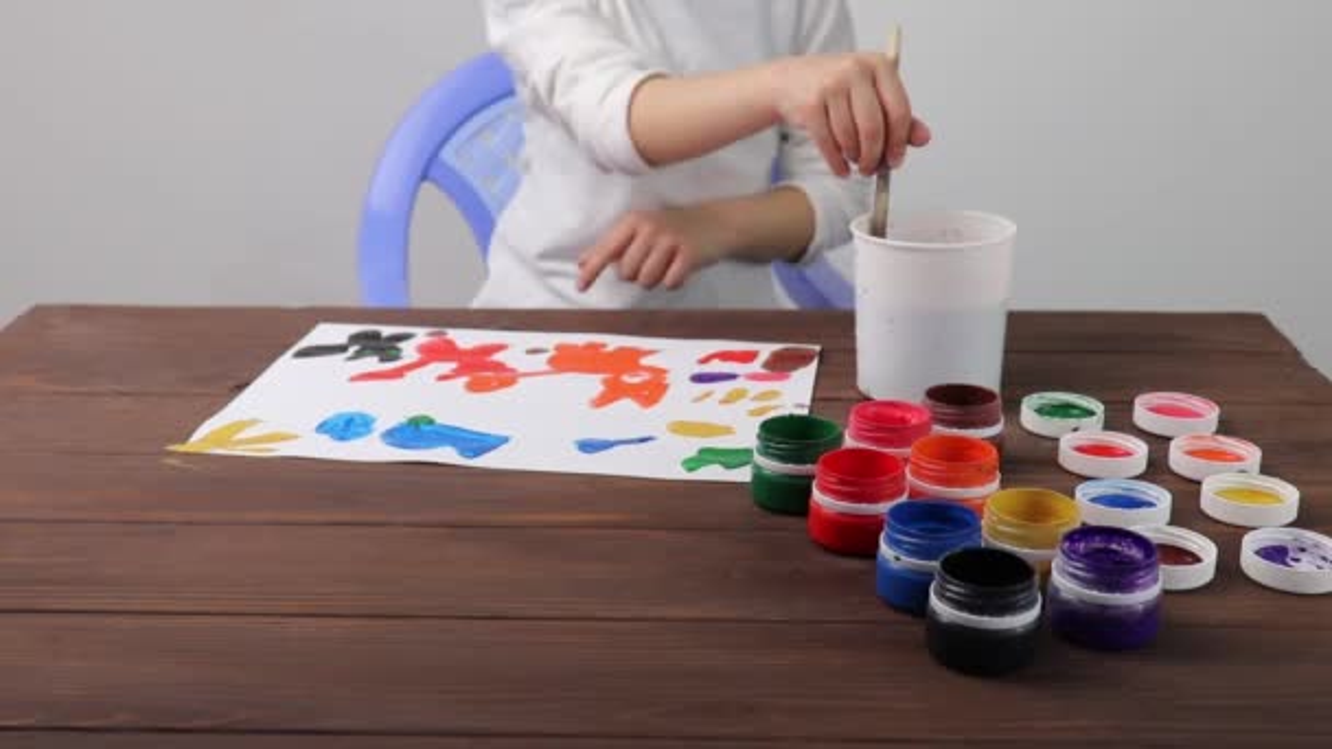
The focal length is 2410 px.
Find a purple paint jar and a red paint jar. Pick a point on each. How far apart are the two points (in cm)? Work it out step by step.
Purple paint jar: pixel (1105, 590), depth ≈ 94.0 cm
Red paint jar: pixel (853, 498), depth ≈ 101.8 cm
Gap in the image plane ≈ 9.8 cm
Depth gap = 101.8 − 94.0 = 7.8 cm
Straight-line distance = √(gap in the image plane² + depth gap²) = √(9.8² + 7.8²) = 12.5 cm
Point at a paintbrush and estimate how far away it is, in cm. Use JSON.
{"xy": [883, 167], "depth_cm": 123.1}
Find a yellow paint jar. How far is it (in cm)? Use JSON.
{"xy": [1028, 524], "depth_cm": 99.3}
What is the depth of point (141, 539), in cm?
104.4
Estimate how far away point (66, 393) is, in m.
1.246
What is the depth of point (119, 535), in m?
1.049
